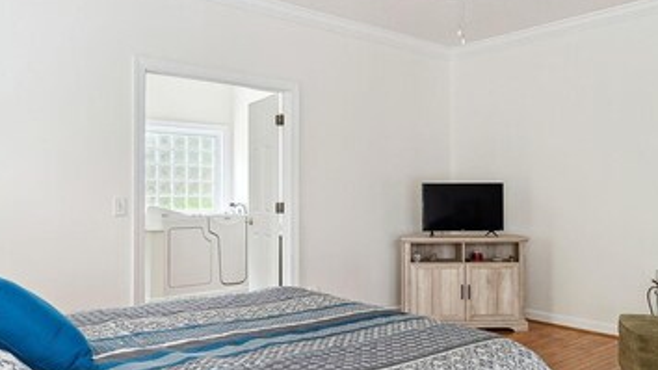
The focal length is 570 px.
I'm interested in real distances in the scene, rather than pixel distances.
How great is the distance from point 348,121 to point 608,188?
2205mm

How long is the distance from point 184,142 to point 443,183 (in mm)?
3117

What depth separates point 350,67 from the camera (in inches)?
192

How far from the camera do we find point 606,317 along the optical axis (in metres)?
4.69

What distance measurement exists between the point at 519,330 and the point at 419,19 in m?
2.76

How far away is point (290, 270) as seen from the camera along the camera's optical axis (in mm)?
4452

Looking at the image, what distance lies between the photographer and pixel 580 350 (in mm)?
4315

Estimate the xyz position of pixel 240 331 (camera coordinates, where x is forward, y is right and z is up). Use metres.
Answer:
(2.12, -0.33, -0.55)

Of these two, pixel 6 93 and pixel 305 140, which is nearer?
pixel 6 93

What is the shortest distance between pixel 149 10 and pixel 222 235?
3.04 metres

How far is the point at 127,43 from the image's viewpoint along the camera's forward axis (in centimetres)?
359

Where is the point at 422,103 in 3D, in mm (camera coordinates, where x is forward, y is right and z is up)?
(5483, 899, 783)

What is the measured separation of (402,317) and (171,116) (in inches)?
188

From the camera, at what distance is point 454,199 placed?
5.11 metres

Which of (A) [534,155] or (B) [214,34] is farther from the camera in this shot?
(A) [534,155]

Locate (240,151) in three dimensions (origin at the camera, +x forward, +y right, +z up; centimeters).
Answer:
(694, -108, 41)

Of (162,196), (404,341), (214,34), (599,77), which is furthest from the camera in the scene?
(162,196)

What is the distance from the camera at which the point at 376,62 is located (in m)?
5.08

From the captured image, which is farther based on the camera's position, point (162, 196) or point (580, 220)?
point (162, 196)

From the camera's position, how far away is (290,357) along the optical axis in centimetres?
181

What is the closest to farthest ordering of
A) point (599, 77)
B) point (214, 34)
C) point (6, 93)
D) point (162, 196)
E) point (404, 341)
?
point (404, 341), point (6, 93), point (214, 34), point (599, 77), point (162, 196)

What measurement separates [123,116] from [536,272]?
3.76m

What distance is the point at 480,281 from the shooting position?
490cm
